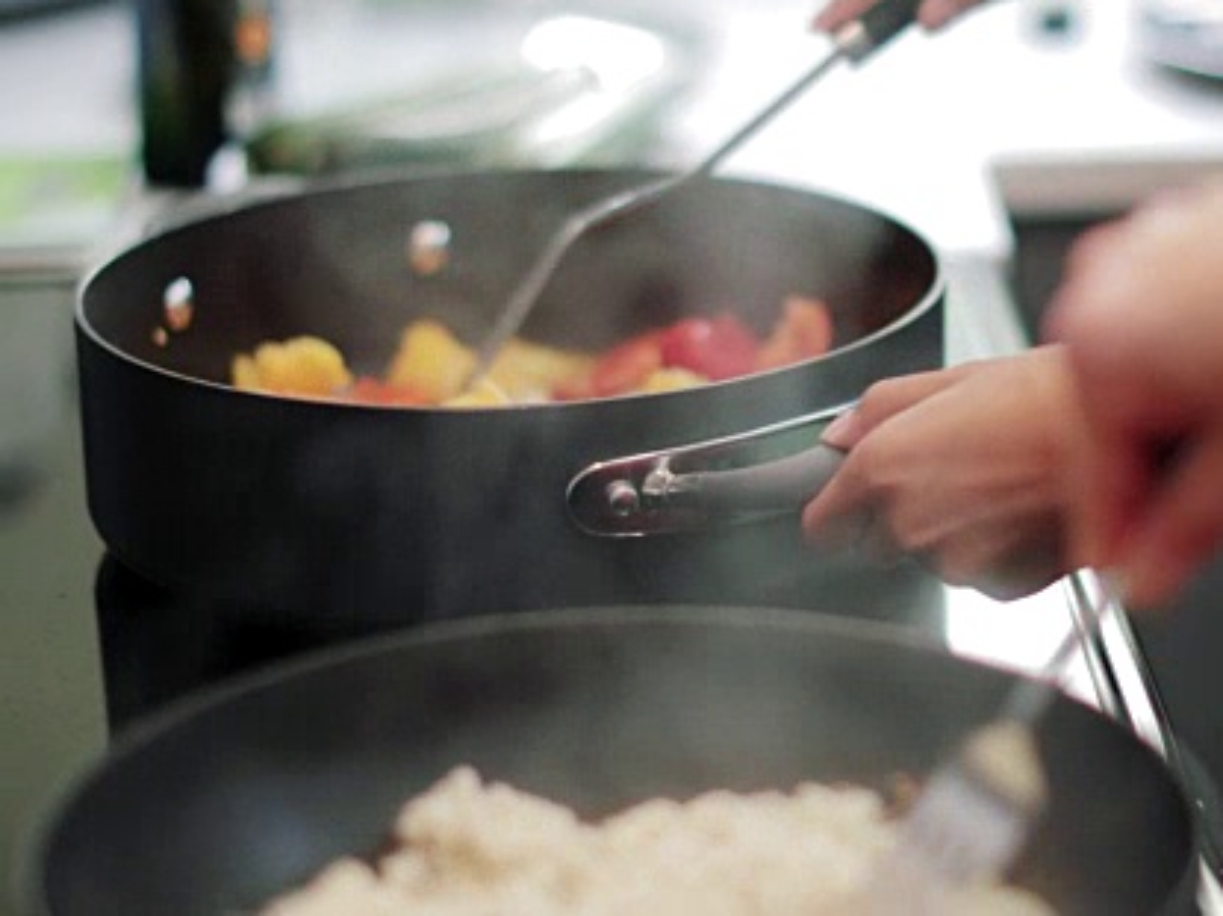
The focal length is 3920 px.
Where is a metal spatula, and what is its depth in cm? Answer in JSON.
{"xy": [841, 48], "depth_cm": 129.5}
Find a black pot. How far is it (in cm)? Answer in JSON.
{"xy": [467, 466], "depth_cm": 109.0}
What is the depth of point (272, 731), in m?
1.00
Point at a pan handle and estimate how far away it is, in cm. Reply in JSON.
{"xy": [702, 484], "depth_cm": 108.5}
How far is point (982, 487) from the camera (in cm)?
107.7
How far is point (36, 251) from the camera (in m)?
1.53
